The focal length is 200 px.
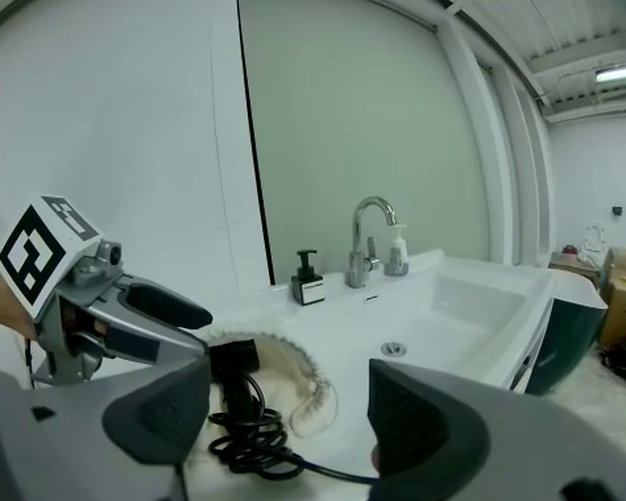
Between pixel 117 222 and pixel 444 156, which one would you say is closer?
pixel 117 222

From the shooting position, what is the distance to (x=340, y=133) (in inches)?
30.95

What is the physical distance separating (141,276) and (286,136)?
685 mm

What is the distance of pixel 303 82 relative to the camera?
0.711 m

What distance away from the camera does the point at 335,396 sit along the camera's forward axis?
0.205 m

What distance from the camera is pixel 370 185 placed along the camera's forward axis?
0.857m

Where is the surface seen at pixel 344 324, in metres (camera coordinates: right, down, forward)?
(0.090, 0.203, 0.526)

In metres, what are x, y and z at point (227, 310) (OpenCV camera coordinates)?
(-0.223, 0.158, 0.477)

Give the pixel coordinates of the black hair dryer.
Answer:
[233, 368]

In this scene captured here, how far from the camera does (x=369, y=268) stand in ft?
2.057

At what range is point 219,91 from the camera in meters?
0.469

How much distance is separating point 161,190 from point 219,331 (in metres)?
0.476

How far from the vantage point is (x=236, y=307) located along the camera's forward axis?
49.3 cm

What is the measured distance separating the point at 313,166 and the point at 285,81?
0.391m

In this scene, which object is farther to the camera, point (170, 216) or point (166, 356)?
point (170, 216)

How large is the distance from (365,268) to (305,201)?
33.2 centimetres

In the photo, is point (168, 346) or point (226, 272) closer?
point (168, 346)

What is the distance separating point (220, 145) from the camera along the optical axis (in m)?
0.489
